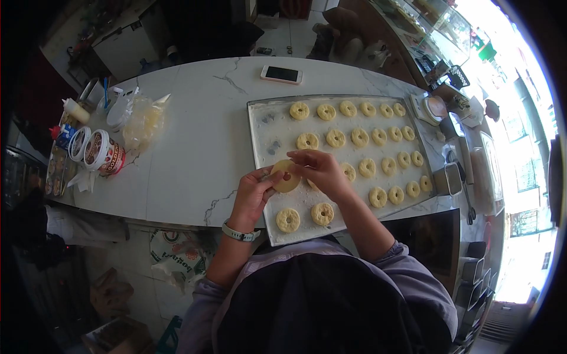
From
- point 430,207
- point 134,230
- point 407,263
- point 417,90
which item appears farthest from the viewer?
point 134,230

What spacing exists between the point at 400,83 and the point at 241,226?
2.861 feet

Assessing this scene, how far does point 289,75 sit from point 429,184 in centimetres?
63.1

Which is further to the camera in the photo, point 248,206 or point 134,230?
point 134,230

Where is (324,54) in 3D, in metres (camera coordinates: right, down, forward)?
(0.397, -1.240, 1.445)

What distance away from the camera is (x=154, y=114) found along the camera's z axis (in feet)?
1.298

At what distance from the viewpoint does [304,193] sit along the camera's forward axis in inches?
18.71

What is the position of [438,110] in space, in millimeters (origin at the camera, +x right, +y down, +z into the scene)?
(726, -331, 577)

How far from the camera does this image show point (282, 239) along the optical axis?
44.4 centimetres

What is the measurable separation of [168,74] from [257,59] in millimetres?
366

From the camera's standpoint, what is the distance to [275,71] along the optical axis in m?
0.544

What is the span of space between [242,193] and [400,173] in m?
0.499

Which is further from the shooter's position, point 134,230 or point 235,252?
point 134,230

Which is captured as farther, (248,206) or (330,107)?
(330,107)

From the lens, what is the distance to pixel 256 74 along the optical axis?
541mm

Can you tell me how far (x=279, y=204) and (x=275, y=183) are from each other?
5.29 inches

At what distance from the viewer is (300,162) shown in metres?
0.356

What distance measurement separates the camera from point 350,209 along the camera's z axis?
317 mm

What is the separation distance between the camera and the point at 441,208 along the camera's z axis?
0.510 metres

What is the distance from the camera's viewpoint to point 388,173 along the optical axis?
505 millimetres

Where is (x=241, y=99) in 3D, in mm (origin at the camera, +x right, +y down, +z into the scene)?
(-128, -248, 511)

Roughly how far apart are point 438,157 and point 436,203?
0.199 metres

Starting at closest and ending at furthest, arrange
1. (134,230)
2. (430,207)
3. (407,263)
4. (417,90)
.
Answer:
(407,263) < (430,207) < (417,90) < (134,230)
